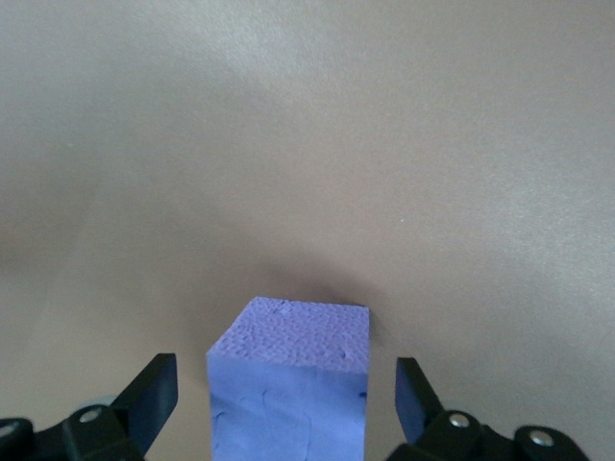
1. Tell me how far into the scene the purple block at (291, 383) sits, measured from the camera. Measure in centimetres.
12.7 cm
2. What's the depth of the spot at (405, 396) in this frame (centimetres)?
13.6 cm
3. how far away is the spot at (430, 423) from the camera in this shot
Measure in centimetres.
10.8 cm
4. Which is at a greater distance from the camera, the spot at (391, 290) or the spot at (48, 313)?
the spot at (48, 313)
5. Tell me the distance from the viewpoint to the spot at (28, 264). Measure in centimetres.
20.7 cm
6. Compared with the spot at (259, 416), is the spot at (367, 282) farther from the camera?
yes
